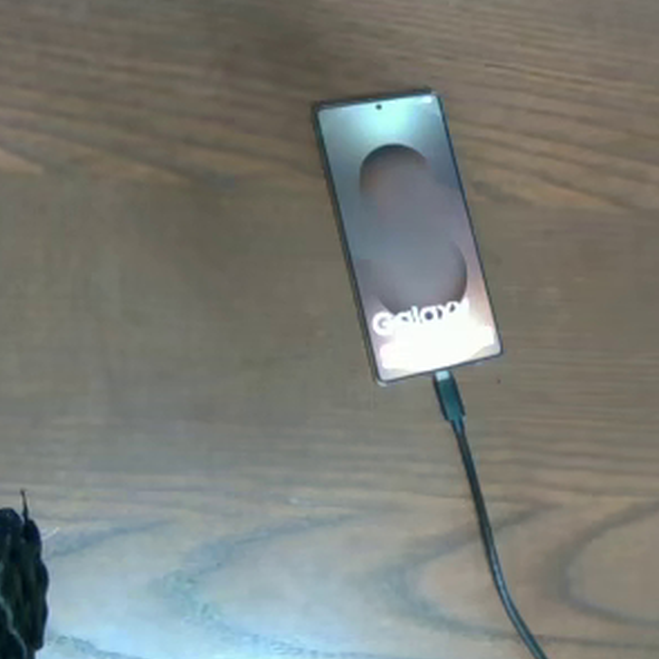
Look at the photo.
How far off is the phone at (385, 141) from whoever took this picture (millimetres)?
423 mm
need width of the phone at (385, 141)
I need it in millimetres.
76 mm
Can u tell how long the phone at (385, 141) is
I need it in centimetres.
16.3 cm
